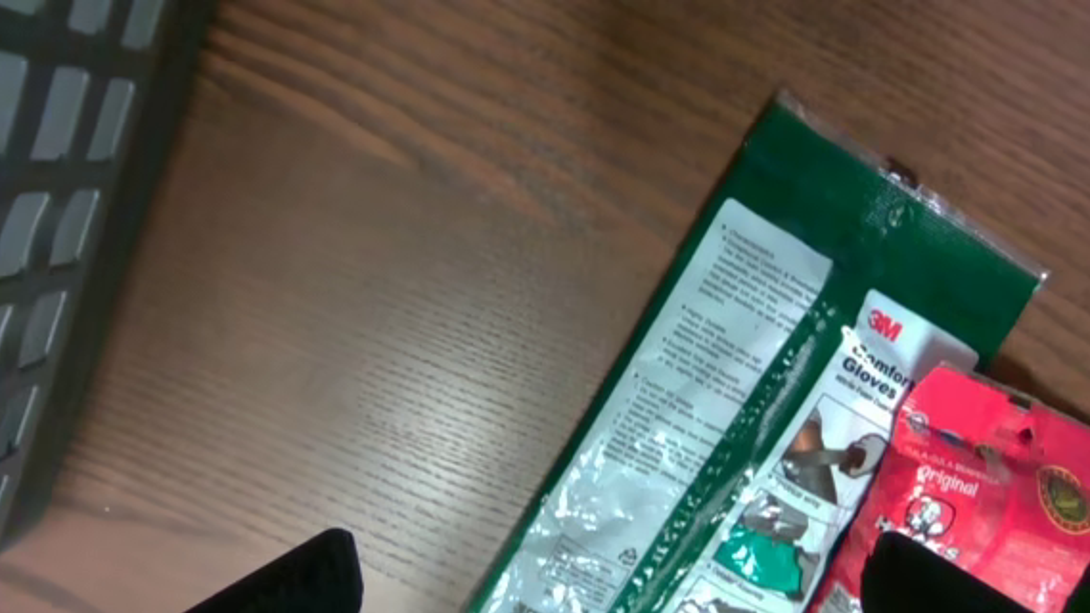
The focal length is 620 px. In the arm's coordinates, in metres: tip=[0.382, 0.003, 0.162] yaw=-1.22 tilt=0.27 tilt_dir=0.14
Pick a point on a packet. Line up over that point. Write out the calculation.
Packet: at (836, 288)
Going straight down, the gripper lands at: (582, 348)
Error right in the image ≈ 0.103 m
Error up in the image ≈ 0.027 m
Image right, in the arm's axes = (cos(yaw), sin(yaw)) = (cos(-1.22), sin(-1.22)) = (0.344, -0.939)
Image up, in the arm's axes = (-sin(yaw), cos(yaw)) = (0.939, 0.344)
Move = error right × image right + error up × image up = 0.103 × (0.344, -0.939) + 0.027 × (0.939, 0.344) = (0.061, -0.087) m
New position = tip + move = (0.382, 0.003) + (0.061, -0.087) = (0.443, -0.084) m
Length of the move = √(0.061² + (-0.087)²) = 0.106 m
Lined up before moving (within 0.02 m)? 0.106 ≥ 0.02, so no
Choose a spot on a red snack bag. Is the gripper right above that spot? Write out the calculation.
Red snack bag: at (1000, 485)
Going straight down, the gripper lands at: (582, 348)
Error right in the image ≈ 0.169 m
Error up in the image ≈ -0.050 m
Image right, in the arm's axes = (cos(yaw), sin(yaw)) = (cos(-1.22), sin(-1.22)) = (0.344, -0.939)
Image up, in the arm's axes = (-sin(yaw), cos(yaw)) = (0.939, 0.344)
Move = error right × image right + error up × image up = 0.169 × (0.344, -0.939) + (-0.050) × (0.939, 0.344) = (0.011, -0.176) m
New position = tip + move = (0.382, 0.003) + (0.011, -0.176) = (0.393, -0.173) m
Length of the move = √(0.011² + (-0.176)²) = 0.176 m
Lined up (within 0.02 m)? 0.176 ≥ 0.02, so no
